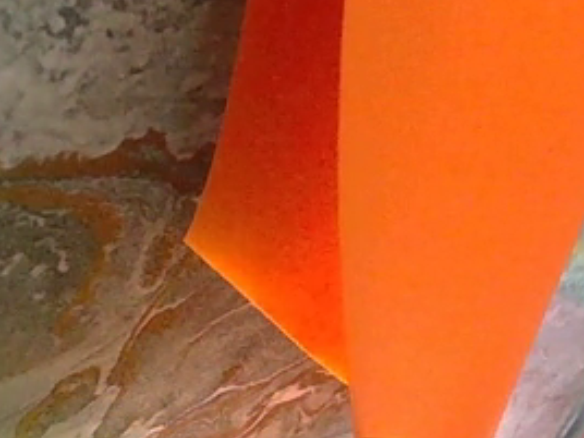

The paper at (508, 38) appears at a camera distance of 9 cm.
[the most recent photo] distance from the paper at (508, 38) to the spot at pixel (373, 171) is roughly 2 cm
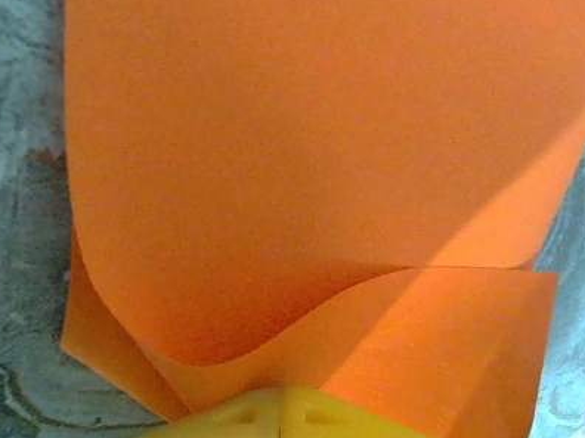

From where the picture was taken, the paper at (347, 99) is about 7 cm away.
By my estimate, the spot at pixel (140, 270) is 7 cm from the camera.
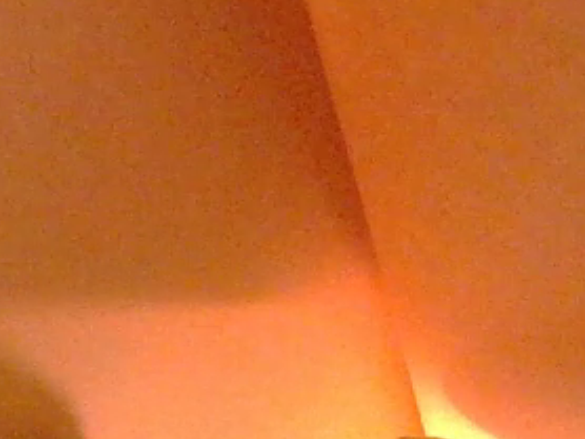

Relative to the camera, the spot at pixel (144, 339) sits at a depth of 9 cm.
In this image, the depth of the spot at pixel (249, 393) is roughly 10 cm.
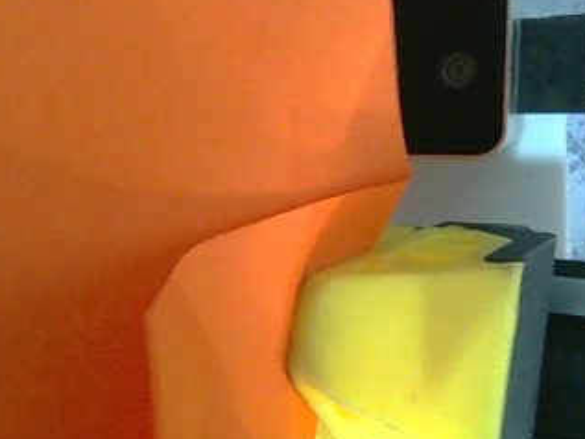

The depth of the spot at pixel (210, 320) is 9 cm.
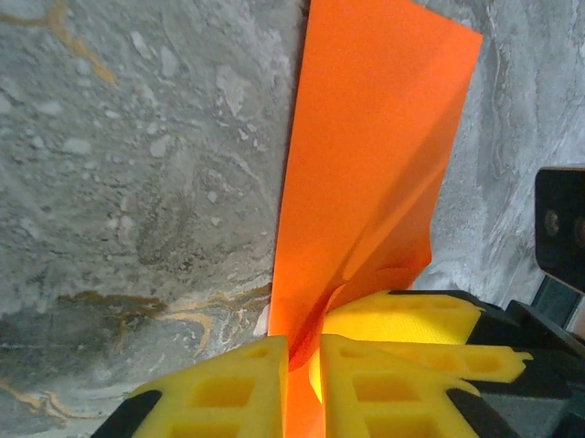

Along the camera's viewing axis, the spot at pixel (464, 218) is 21 cm out.
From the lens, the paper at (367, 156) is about 12 cm away.
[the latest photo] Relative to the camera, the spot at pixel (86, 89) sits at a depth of 6 cm.
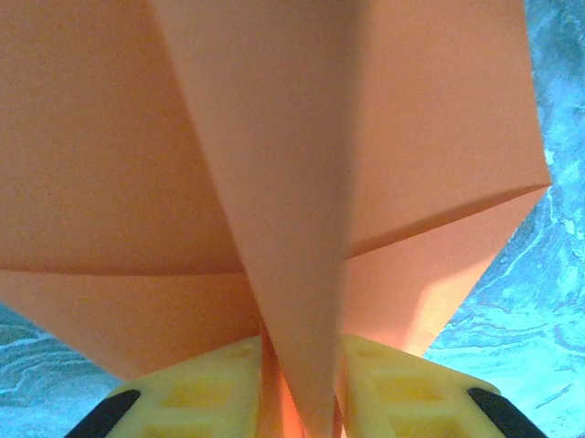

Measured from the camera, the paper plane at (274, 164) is 8 cm away.
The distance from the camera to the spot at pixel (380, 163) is 8 cm.
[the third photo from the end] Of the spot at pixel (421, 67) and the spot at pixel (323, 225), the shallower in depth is the spot at pixel (323, 225).
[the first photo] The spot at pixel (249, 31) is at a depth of 8 cm.
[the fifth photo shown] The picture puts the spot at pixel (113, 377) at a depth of 9 cm.
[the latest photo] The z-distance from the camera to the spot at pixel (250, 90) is 7 cm.
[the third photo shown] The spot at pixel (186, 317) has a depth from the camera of 9 cm.
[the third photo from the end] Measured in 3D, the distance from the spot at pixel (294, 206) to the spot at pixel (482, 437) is 4 cm.
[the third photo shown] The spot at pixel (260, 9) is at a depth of 8 cm.
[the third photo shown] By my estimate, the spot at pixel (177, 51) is 8 cm from the camera.
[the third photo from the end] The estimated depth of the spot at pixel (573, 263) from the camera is 18 cm.
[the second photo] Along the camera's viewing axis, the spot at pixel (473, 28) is 8 cm out.
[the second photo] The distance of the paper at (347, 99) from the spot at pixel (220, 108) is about 2 cm.
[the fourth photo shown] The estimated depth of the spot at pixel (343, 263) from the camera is 11 cm.
